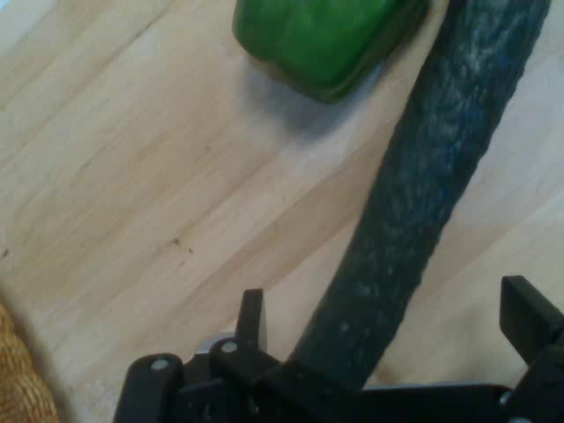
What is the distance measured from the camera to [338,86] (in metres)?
0.211

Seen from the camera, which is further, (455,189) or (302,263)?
(302,263)

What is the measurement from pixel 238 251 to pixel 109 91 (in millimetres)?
104

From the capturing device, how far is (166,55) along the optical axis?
0.263m

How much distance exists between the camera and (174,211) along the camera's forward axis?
0.259 metres

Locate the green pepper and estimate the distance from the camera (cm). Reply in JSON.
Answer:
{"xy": [327, 35], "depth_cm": 19.3}

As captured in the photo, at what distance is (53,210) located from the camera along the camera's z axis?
27.1 centimetres

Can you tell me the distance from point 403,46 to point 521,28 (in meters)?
0.060

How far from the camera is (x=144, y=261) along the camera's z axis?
26.1 cm

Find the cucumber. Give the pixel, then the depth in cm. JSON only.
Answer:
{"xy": [423, 176], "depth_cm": 19.2}

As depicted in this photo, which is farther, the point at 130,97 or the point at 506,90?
the point at 130,97

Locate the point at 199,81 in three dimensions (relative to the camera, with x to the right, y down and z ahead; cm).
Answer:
(-4.0, -6.3, 25.9)

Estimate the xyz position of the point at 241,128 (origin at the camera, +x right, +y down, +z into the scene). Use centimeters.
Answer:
(-2.0, -4.0, 25.5)

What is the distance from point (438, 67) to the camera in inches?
7.75

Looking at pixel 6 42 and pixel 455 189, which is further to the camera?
pixel 6 42

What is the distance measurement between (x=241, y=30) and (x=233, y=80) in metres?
0.060

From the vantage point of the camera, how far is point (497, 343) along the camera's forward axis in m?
0.230

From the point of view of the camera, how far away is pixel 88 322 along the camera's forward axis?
0.868 ft

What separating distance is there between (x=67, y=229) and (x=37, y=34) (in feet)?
0.333
